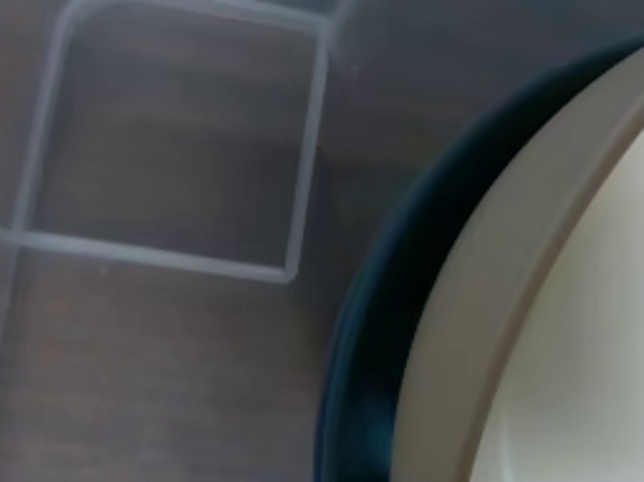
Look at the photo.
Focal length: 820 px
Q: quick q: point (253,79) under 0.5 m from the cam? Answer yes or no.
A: Yes.
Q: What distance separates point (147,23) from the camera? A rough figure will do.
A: Around 0.23 m.
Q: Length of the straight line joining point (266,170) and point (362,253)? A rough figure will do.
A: Around 0.03 m.
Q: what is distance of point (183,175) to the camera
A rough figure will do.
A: Around 0.22 m.
